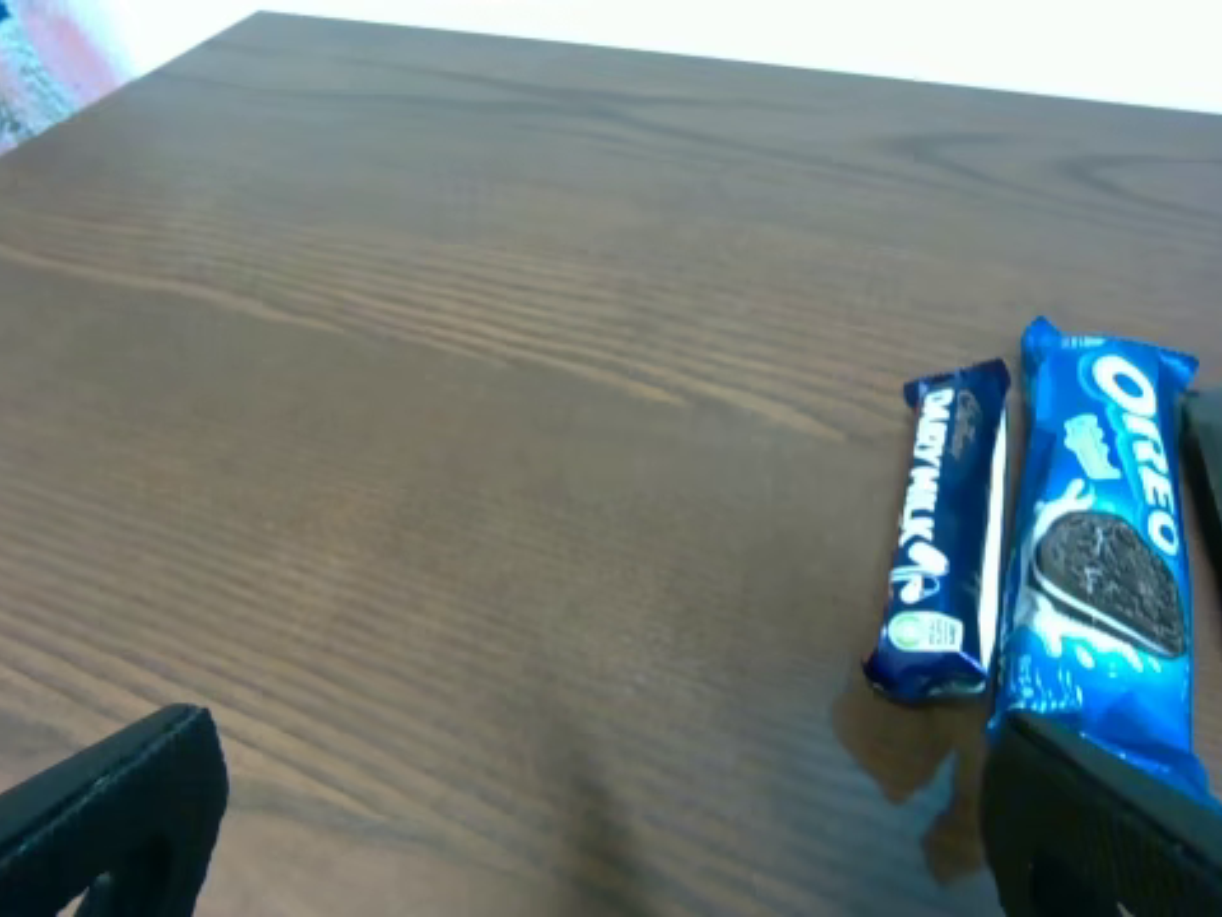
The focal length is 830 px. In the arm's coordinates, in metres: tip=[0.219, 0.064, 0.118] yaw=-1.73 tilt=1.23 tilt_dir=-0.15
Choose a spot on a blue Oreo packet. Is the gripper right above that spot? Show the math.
Blue Oreo packet: at (1093, 671)
Where the gripper would land: below the image
Offset right in the image ~ 0.121 m
Offset up in the image ~ 0.061 m
Image right, in the arm's axes = (cos(yaw), sin(yaw)) = (cos(-1.73), sin(-1.73)) = (-0.159, -0.987)
Image up, in the arm's axes = (-sin(yaw), cos(yaw)) = (0.987, -0.159)
Move = offset right * image right + offset up * image up = 0.121 * (-0.159, -0.987) + 0.061 * (0.987, -0.159) = (0.041, -0.129) m
New position = tip + move = (0.219, 0.064) + (0.041, -0.129) = (0.260, -0.065) m
Distance to move = sqrt(0.041**2 + (-0.129)**2) = 0.135 m
Lined up (within 0.02 m)? 0.135 >= 0.02, so no
